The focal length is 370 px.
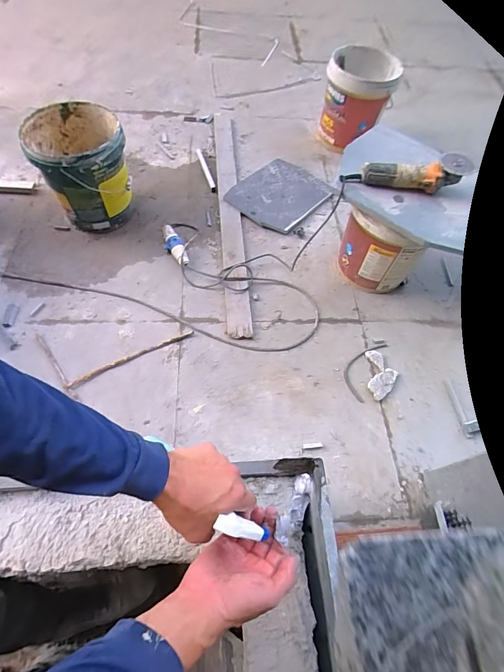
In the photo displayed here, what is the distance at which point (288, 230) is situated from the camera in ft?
4.812

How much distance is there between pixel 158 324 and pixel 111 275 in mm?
271

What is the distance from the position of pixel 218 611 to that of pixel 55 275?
4.083 ft

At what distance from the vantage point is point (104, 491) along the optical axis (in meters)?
0.347

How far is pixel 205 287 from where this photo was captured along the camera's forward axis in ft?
4.276

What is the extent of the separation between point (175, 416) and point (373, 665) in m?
1.024

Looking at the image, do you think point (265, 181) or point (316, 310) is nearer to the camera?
point (316, 310)

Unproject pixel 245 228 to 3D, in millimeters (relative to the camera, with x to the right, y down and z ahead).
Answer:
(-26, -421, 1444)

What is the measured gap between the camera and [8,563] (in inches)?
21.80

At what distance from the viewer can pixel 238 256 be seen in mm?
1359

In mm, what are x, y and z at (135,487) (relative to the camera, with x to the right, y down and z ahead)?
(-112, 145, 353)

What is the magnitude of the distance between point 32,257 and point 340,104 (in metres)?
1.396

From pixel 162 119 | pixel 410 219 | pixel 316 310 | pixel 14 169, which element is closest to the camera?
pixel 410 219

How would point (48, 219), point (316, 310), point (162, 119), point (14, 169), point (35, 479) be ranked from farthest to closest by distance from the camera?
point (162, 119)
point (14, 169)
point (48, 219)
point (316, 310)
point (35, 479)

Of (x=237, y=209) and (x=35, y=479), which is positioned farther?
(x=237, y=209)

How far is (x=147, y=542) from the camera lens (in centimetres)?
57.1

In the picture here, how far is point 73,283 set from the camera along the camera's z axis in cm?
128.9

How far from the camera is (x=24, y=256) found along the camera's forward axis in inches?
52.66

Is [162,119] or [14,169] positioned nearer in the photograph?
[14,169]

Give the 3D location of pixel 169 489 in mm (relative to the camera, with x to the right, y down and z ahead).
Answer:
(-84, 156, 373)

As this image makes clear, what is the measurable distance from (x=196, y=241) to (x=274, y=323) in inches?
18.35

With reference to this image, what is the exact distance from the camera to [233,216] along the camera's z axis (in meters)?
1.459

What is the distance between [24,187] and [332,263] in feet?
4.308
